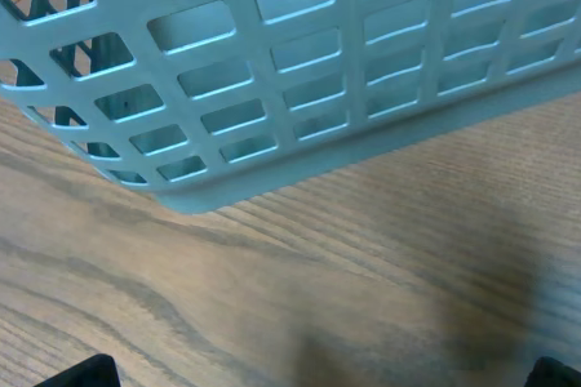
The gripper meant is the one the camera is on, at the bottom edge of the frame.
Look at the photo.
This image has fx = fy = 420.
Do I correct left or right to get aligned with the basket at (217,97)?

Left.

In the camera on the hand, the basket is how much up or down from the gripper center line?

Up: 4.8 cm.

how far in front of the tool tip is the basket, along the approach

Approximately 9.7 cm.

